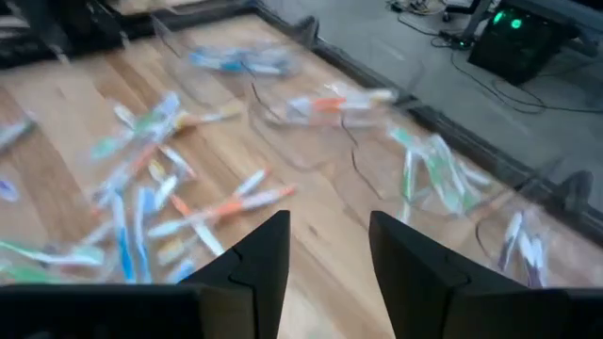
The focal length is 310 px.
Tell me how far into the scene pixel column 561, row 126 sits, measured from the camera.

221.5 centimeters

From this vantage point, how far off is pixel column 315, row 207?

40.1 centimeters

Give me the range from the camera to pixel column 457, row 232.

40.6 centimeters

camera to pixel column 368, row 208 distance pls

41.2 centimeters

Work out how far pixel column 525, row 221 is from the camera's viewpoint.

42.3 centimeters

